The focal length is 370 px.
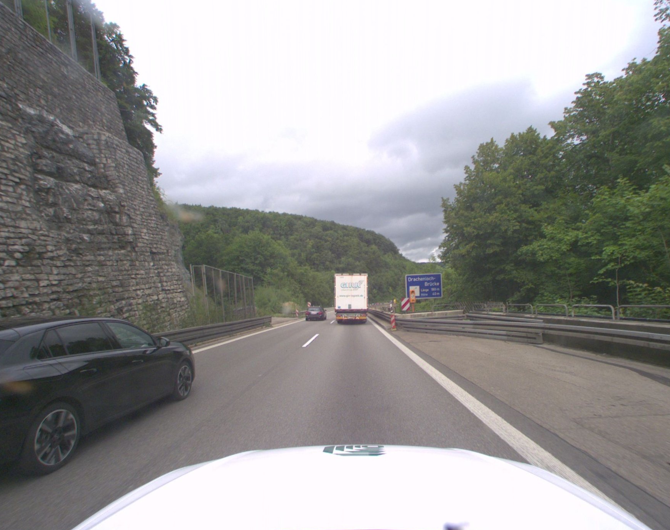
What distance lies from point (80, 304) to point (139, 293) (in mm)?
3252

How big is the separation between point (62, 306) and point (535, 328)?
13933 mm

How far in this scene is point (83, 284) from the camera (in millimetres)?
11229

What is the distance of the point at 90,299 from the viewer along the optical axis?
36.9 feet

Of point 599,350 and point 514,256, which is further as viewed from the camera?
point 514,256

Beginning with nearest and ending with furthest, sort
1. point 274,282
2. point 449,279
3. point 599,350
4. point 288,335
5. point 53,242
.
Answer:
point 599,350 → point 53,242 → point 288,335 → point 449,279 → point 274,282

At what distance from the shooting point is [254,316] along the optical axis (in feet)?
93.0

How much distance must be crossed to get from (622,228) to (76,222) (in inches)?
819

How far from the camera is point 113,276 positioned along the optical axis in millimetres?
12823

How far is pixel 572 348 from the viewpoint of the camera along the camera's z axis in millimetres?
10235

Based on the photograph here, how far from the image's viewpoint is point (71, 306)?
34.1 feet

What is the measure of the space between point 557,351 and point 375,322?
21.2 metres

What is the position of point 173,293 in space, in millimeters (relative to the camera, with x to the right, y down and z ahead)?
(-7099, 1303, 16729)

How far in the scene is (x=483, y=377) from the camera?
23.8 ft

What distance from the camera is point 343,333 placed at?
19243mm

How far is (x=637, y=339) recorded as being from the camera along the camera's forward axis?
25.6 feet

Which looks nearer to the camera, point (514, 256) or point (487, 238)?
point (514, 256)

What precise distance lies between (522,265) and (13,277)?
75.9 feet

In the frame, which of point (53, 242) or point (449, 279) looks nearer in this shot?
point (53, 242)

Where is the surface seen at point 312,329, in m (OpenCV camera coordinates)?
(-1.33, 4.00, 22.84)

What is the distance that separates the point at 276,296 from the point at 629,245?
49.4 metres

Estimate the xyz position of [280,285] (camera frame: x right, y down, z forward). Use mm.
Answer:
(-11128, 4478, 77587)

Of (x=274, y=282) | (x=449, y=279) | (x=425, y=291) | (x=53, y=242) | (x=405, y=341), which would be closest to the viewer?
(x=53, y=242)
